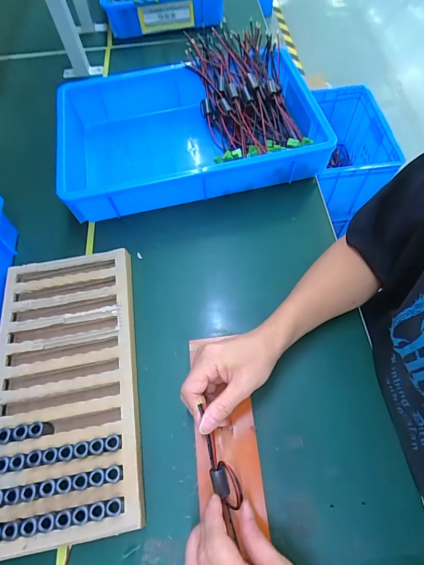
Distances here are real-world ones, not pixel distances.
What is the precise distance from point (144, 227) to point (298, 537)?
46.8 centimetres

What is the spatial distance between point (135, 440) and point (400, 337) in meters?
0.315

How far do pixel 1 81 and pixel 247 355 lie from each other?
810 mm

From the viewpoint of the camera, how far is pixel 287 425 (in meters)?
0.377

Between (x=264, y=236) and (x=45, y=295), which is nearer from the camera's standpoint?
(x=45, y=295)

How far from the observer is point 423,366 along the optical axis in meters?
0.293

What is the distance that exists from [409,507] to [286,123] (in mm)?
593

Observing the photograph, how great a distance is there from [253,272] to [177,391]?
206 millimetres

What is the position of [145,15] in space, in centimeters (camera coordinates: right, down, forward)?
(-13.7, -55.3, 72.1)

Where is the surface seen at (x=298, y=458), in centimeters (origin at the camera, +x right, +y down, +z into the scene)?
(10.1, 20.6, 36.3)

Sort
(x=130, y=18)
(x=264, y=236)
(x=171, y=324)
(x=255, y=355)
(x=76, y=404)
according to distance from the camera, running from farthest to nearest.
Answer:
1. (x=130, y=18)
2. (x=264, y=236)
3. (x=171, y=324)
4. (x=76, y=404)
5. (x=255, y=355)

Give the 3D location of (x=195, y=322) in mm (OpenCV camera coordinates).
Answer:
(-23, 58, 459)

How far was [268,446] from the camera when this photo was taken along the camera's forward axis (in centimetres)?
36.8

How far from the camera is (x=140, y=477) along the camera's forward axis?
353 millimetres

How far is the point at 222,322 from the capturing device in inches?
17.93

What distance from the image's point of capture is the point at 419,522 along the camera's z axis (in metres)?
0.321

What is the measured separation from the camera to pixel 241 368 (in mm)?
339

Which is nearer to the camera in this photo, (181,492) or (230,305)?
(181,492)

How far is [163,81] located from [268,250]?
373 mm

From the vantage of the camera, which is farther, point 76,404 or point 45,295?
point 45,295

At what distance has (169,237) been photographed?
533 mm

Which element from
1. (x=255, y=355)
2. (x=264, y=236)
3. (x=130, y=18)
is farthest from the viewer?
(x=130, y=18)

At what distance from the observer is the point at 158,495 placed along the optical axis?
35.4cm
